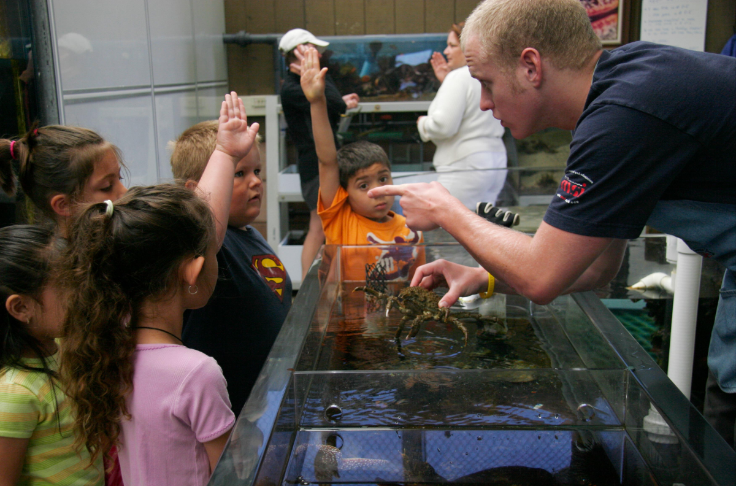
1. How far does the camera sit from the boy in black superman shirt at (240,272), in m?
1.814 m
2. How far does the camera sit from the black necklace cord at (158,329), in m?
1.442 m
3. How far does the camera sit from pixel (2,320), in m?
1.469 m
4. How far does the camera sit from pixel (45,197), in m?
1.756 m
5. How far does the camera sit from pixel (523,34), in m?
1.577 m
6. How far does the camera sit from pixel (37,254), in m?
1.489 m
